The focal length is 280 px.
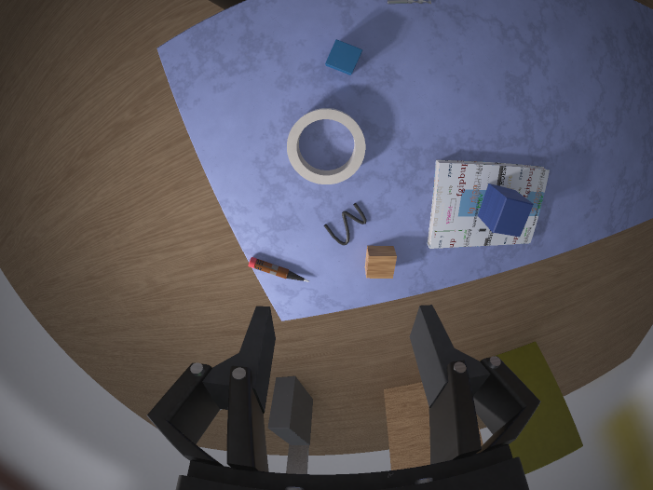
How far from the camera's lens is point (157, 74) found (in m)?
0.957

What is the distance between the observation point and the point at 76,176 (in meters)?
1.214

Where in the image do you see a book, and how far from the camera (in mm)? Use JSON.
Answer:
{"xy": [468, 197], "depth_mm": 375}

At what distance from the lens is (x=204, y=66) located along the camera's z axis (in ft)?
0.983

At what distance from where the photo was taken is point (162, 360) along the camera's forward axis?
220.0 centimetres

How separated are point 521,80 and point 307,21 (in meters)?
0.313

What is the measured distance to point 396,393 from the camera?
2157mm

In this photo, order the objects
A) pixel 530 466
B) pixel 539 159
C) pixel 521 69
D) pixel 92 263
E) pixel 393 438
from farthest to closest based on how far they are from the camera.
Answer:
pixel 393 438 > pixel 92 263 > pixel 530 466 > pixel 539 159 > pixel 521 69

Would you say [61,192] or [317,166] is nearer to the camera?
[317,166]

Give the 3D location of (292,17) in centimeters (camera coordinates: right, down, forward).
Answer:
(-4.3, -29.0, 26.7)

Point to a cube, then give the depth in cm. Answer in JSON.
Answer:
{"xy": [343, 57], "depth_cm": 27.0}

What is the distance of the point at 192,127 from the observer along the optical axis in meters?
0.347

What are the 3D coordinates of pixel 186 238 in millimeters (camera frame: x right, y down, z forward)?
(-793, -40, 1435)

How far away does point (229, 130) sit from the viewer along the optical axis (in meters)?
0.351

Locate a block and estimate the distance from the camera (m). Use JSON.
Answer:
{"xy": [380, 262], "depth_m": 0.427}

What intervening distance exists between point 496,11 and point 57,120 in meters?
2.106

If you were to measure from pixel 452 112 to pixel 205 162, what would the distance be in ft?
1.196

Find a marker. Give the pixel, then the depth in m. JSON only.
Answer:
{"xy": [274, 269], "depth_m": 0.459}

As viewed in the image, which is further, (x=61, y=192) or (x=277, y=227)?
(x=61, y=192)

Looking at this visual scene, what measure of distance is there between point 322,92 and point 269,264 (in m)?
0.284

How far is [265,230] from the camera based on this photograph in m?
0.437
